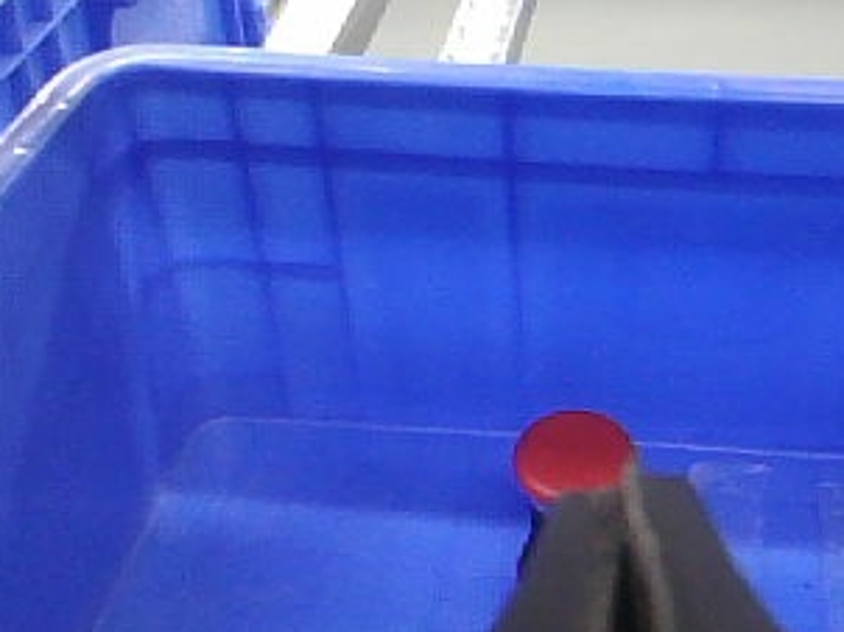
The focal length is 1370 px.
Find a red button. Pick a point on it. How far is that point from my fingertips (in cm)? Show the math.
Where the fingertips would meet: pixel (632, 589), depth ≈ 11.7 cm
Red button: pixel (571, 451), depth ≈ 43.1 cm
Ahead = object depth - fingertip depth = 43.1 - 11.7 = 31.4 cm
Right of the fingertips ≈ -1.1 cm
Down from the fingertips ≈ 4.3 cm
Total distance = √(ahead² + right² + down²) = √(31.4² + (-1.1)² + 4.3²) = 31.7 cm
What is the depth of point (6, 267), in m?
0.40
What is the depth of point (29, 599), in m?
0.42
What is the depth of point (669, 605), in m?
0.09
